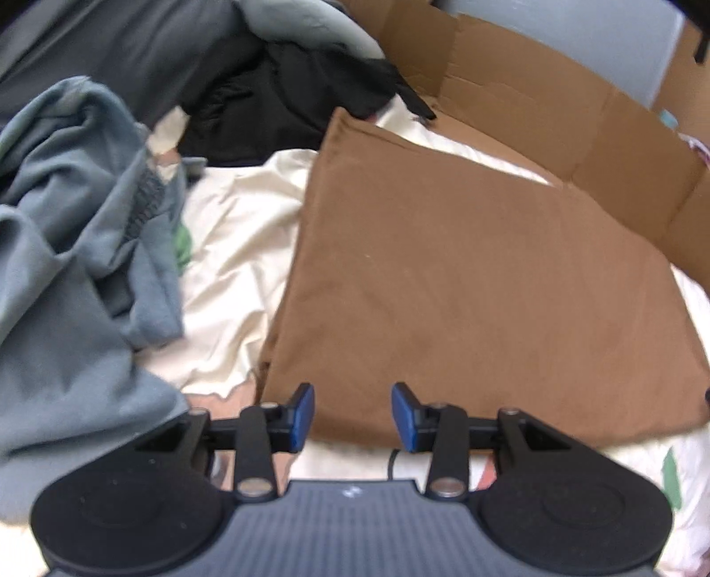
(1) Find the real distance, not the image one, between the spot at (584, 379) and the spot at (171, 365).
A) 92 centimeters B) 56 centimeters C) 34 centimeters
Solution: C) 34 centimeters
(2) Where along the depth axis is the spot at (121, 410), counting from the camera?
A) 5 centimeters B) 17 centimeters C) 9 centimeters
Solution: B) 17 centimeters
(3) In terms of distance to the camera, which is greater: the spot at (228, 291) or the spot at (577, 201)?
A) the spot at (228, 291) B) the spot at (577, 201)
Solution: B) the spot at (577, 201)
(4) quick check: the spot at (151, 88) or the spot at (584, 379) closer to cam?
A) the spot at (584, 379) B) the spot at (151, 88)
Solution: A) the spot at (584, 379)
(5) What's the camera's distance to the spot at (309, 280)?
A) 36 centimeters B) 24 centimeters
Solution: B) 24 centimeters
(6) What is the depth value of the spot at (171, 365)?
A) 14 centimeters B) 10 centimeters C) 6 centimeters D) 21 centimeters
Solution: D) 21 centimeters
(7) How far do you reckon the spot at (121, 410) is from the spot at (228, 291)?
A) 12 centimeters B) 46 centimeters C) 6 centimeters D) 23 centimeters
Solution: A) 12 centimeters
